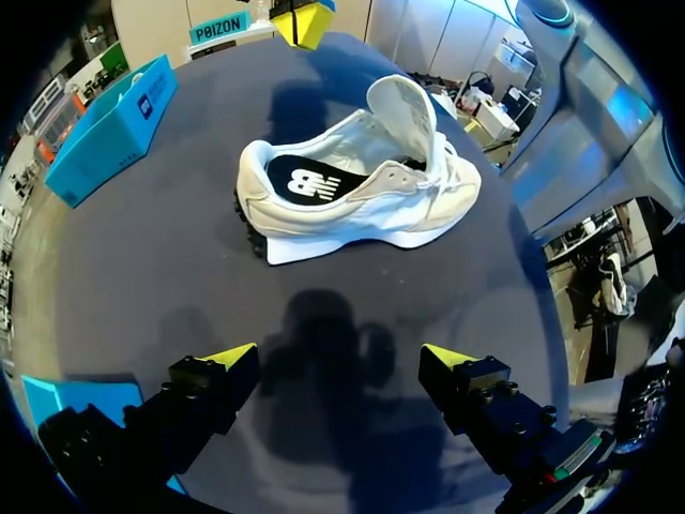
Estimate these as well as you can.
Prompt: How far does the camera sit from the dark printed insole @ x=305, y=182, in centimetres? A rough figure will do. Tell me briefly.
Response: The dark printed insole @ x=305, y=182 lies at roughly 19 cm from the camera.

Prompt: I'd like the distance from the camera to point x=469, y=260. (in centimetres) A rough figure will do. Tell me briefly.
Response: Point x=469, y=260 is at a depth of 26 cm.

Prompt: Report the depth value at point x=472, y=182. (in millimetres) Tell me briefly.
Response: From where the picture was taken, point x=472, y=182 is about 227 mm away.

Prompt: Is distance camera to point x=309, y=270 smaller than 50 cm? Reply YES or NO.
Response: YES

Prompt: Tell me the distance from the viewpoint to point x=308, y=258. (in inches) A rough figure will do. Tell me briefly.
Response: The distance from the camera to point x=308, y=258 is 10 in.

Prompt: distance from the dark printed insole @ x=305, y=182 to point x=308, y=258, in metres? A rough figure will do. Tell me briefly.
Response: Measured in 3D, the distance from the dark printed insole @ x=305, y=182 to point x=308, y=258 is 0.09 m.

